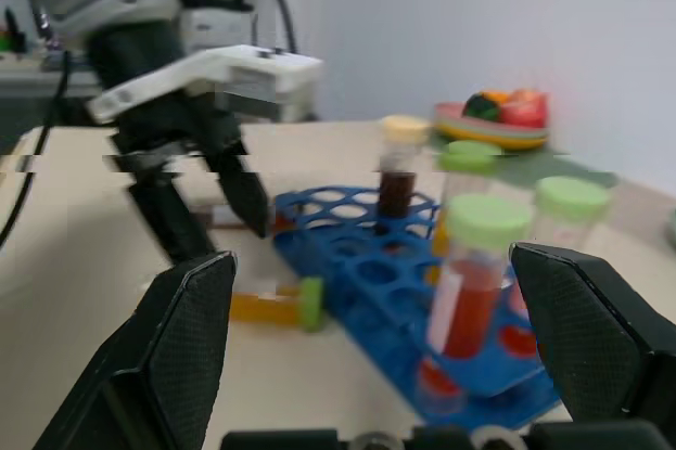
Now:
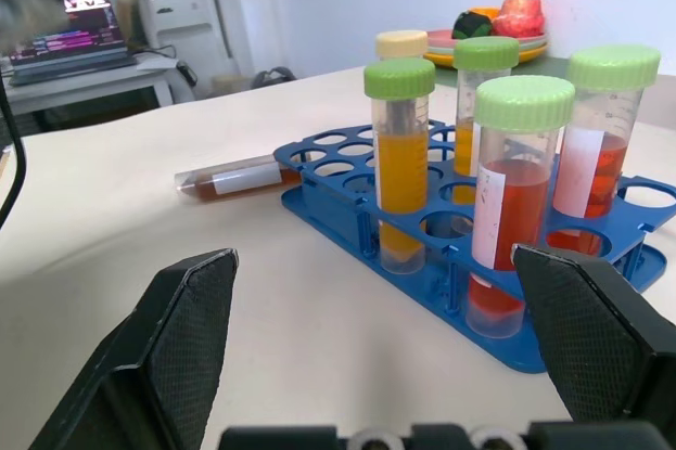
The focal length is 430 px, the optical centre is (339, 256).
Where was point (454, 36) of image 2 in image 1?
[464, 113]
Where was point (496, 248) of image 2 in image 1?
[446, 337]
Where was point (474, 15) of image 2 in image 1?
[484, 99]
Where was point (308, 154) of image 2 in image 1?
[305, 206]
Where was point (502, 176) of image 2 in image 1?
[461, 277]
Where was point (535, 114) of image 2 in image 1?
[491, 235]
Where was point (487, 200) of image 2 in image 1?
[445, 293]
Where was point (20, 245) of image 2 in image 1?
[20, 239]
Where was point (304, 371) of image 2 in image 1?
[259, 413]
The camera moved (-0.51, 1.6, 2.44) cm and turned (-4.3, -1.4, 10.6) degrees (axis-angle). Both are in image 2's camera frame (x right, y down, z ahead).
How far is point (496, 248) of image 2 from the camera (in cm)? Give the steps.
Match in image 1: (446, 337)
Lens distortion: small
Without the rotation = (446, 337) rotated by (4.3, 1.4, -10.6) degrees = (466, 283)
Disparity in y = 283 − 248 = 35 px
Pixels from centre = 283 − 256 = 27 px
Depth = (focal length × move down − pixels from centre × move ahead) / disparity = (430 × 1.6 − 27 × 2.44) / 35 = (688 − 65.88) / 35 = 622.12 / 35 = 17.8 cm
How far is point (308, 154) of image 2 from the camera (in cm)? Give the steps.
Match in image 1: (305, 206)
Lens distortion: small
Without the rotation = (305, 206) rotated by (4.3, 1.4, -10.6) degrees = (303, 179)
Disparity in y = 179 − 154 = 25 px
Pixels from centre = 179 − 256 = -77 px
Depth = (focal length × move down − pixels from centre × move ahead) / disparity = (430 × 1.6 − (-77) × 2.44) / 25 = (688 − (-187.88)) / 25 = 875.88 / 25 = 35.0 cm
